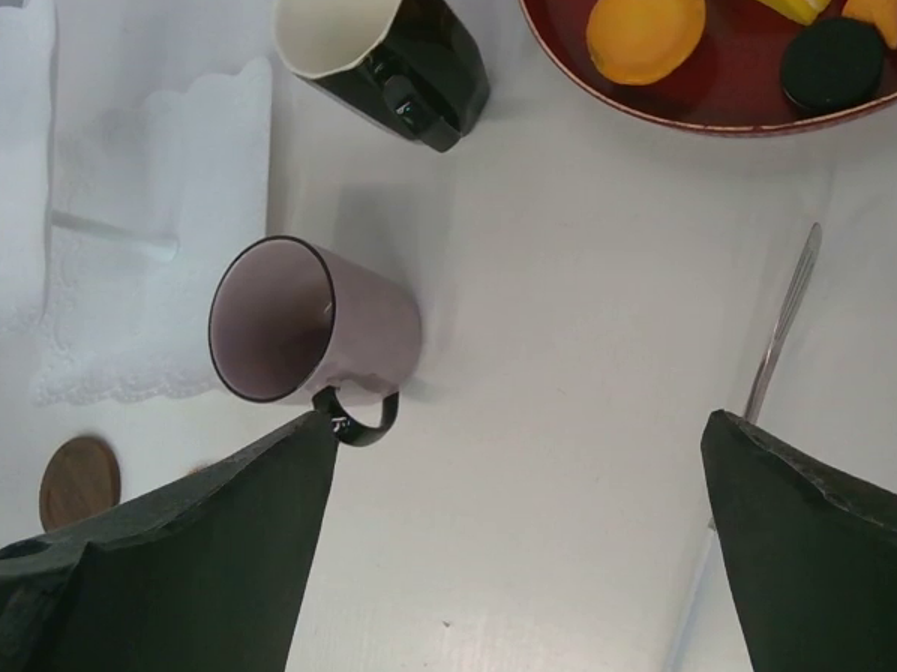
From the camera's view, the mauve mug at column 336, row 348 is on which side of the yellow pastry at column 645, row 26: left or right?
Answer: left
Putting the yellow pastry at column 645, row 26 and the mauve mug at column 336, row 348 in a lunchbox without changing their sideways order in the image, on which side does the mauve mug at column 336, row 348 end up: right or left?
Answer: left
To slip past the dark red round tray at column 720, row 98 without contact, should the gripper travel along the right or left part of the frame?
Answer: left
